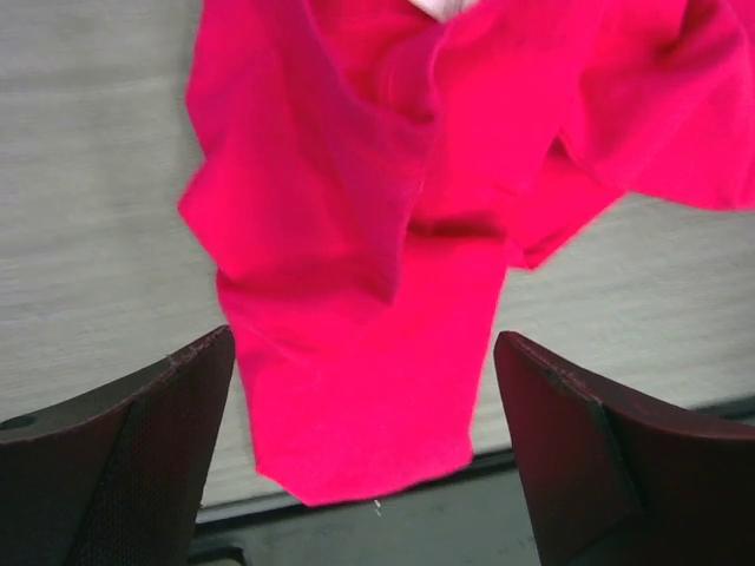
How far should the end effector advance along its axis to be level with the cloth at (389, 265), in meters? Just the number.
0.063
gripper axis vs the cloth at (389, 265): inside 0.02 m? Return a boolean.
False
